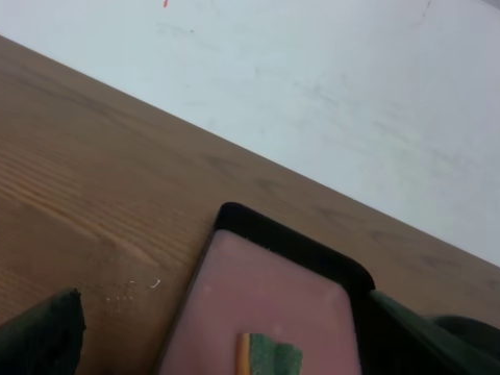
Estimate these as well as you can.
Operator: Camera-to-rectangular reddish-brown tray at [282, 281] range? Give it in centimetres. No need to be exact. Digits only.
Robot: 36
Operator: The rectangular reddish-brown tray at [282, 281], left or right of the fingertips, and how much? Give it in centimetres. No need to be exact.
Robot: right by 6
